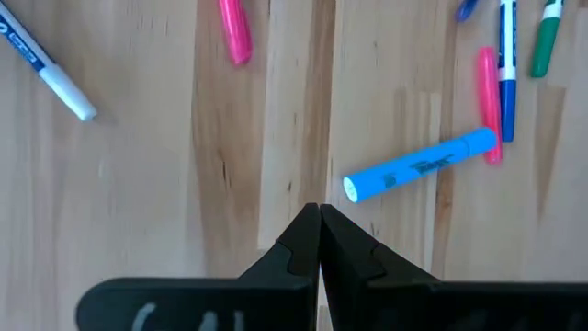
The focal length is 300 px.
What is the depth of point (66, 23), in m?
0.16
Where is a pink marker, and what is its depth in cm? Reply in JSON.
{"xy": [237, 33], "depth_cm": 17.4}
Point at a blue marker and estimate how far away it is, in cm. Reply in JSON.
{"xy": [374, 180], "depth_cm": 19.3}
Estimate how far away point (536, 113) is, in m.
0.24
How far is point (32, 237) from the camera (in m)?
0.16
